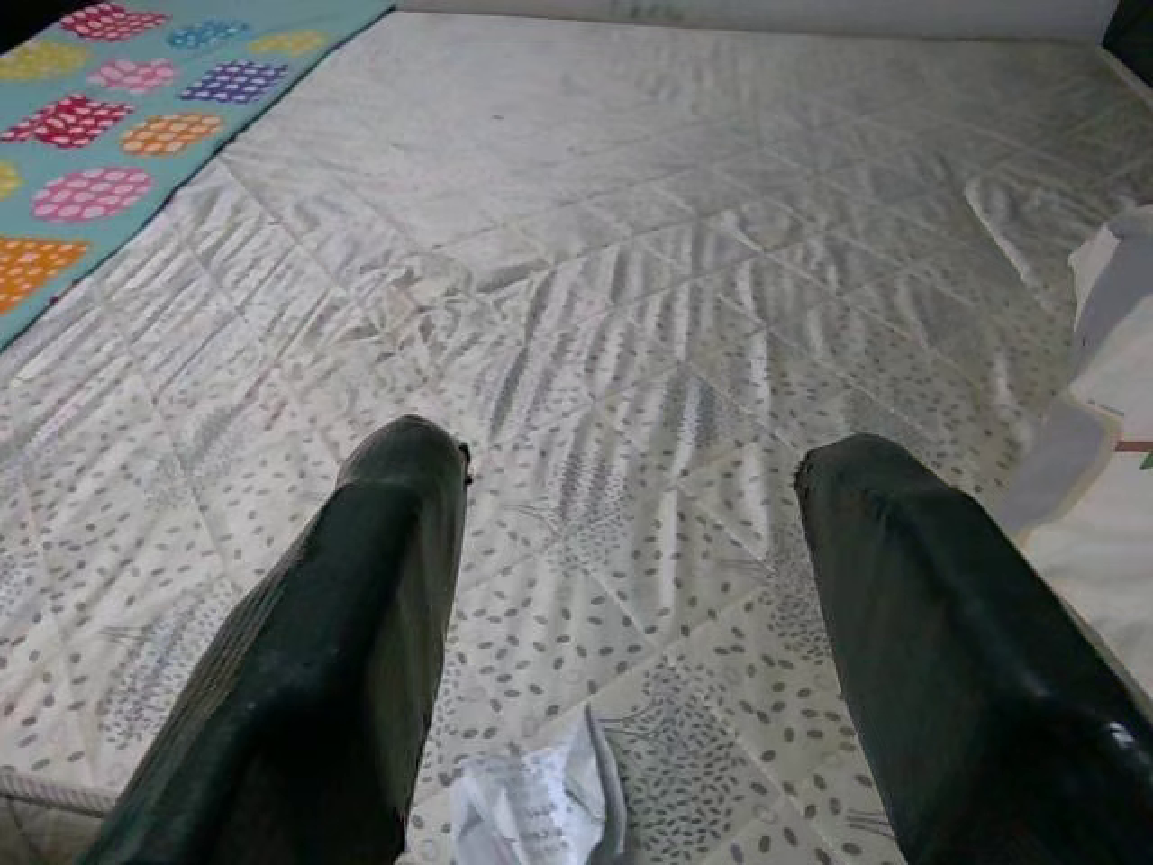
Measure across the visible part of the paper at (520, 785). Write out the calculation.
Actual size ≈ 9.0 cm
Edges: (451, 785), (620, 785)
Size in pixels = 620 − 451 = 169 px
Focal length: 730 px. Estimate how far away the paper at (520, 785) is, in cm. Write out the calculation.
Depth = focal length × actual size / size in pixels = 730 × 9.0 / 169 = 38.9 cm
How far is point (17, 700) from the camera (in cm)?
42.3
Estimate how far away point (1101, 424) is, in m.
0.445
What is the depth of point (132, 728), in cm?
40.9
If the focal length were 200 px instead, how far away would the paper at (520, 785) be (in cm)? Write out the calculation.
Depth = focal length × actual size / size in pixels = 200 × 9.0 / 169 = 10.7 cm
